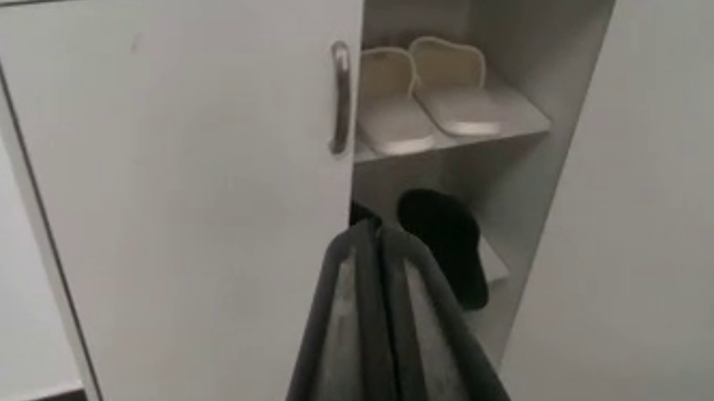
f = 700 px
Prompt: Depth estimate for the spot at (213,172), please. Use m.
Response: 0.474 meters

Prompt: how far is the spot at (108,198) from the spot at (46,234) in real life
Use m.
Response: 0.045 meters

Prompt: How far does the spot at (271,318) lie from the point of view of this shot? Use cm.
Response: 58.8 centimeters

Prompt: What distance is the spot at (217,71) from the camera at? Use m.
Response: 0.433 meters

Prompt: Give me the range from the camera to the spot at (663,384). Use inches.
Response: 27.2 inches

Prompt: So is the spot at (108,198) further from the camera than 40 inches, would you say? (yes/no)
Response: no

